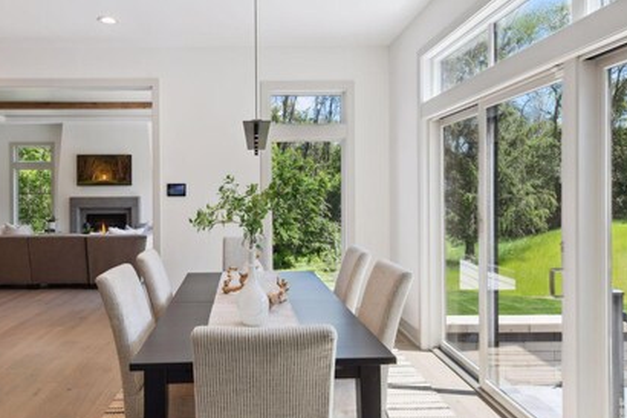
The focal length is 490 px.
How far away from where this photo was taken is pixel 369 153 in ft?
16.5

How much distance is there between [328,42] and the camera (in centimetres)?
482

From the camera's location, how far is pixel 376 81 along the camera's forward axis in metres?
5.05

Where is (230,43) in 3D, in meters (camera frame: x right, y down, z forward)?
(-0.84, -1.64, 4.76)

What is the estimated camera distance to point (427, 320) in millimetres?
4231

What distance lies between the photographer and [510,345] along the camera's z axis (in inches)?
123

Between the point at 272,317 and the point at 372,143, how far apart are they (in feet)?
10.3

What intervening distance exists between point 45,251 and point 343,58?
456cm

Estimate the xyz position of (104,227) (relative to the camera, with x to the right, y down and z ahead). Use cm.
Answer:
(-391, 34, 871)

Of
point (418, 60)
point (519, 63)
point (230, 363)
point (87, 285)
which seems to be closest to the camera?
point (230, 363)

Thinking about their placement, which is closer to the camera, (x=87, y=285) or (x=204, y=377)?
(x=204, y=377)

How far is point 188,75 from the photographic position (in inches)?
190

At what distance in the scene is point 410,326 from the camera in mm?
4570

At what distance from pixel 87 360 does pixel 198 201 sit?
1.86 meters

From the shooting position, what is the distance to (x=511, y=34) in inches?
119

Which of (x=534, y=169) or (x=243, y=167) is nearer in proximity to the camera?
(x=534, y=169)

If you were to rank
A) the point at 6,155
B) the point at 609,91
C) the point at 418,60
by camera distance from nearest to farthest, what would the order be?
the point at 609,91
the point at 418,60
the point at 6,155

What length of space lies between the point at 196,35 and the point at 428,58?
212cm

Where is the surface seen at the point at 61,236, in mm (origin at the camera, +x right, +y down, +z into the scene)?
(-3365, 369, 6168)

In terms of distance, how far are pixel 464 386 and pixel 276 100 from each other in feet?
10.2

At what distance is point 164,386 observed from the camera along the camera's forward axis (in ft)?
5.12

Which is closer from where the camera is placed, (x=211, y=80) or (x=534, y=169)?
(x=534, y=169)

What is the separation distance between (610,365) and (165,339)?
191cm
